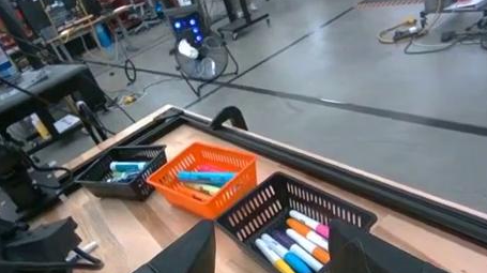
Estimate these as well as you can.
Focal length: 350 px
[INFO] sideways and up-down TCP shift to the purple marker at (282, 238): Right: 41 mm, then down: 168 mm.
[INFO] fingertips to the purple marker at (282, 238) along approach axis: 268 mm.
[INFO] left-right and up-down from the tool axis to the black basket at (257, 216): Right: 13 mm, then down: 157 mm.
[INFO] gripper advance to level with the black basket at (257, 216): 302 mm.
